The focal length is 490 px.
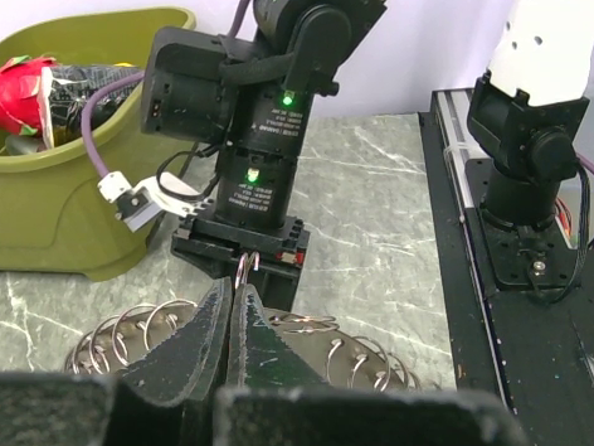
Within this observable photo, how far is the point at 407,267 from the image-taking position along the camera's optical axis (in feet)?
1.604

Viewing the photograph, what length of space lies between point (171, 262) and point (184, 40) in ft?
0.891

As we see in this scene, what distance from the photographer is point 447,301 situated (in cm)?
45.8

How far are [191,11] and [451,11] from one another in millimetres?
345

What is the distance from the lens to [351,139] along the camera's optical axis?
680 mm

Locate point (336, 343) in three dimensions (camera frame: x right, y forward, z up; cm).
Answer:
(3.3, 41.8, -10.2)

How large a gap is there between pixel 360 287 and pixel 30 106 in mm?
415

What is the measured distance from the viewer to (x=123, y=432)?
0.038 metres

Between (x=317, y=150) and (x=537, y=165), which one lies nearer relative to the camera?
(x=537, y=165)

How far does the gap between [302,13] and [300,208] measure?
29.8cm

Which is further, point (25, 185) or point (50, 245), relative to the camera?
point (50, 245)

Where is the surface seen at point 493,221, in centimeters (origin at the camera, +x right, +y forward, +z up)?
(19.4, 50.4, 0.2)

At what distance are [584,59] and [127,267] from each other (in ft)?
1.480

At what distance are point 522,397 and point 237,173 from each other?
269 mm

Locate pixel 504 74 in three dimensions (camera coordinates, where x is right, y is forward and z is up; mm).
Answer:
(169, 420, 121)

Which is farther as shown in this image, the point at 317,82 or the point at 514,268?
the point at 514,268

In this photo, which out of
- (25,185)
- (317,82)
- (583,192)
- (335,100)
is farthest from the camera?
(335,100)

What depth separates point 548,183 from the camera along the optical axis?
45.6cm

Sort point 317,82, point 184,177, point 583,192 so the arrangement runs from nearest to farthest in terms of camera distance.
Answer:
point 317,82
point 583,192
point 184,177

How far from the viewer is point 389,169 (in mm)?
617

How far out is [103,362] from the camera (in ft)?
1.405

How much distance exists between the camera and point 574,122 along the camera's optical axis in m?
0.423

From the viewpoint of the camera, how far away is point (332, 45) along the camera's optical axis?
30.2cm
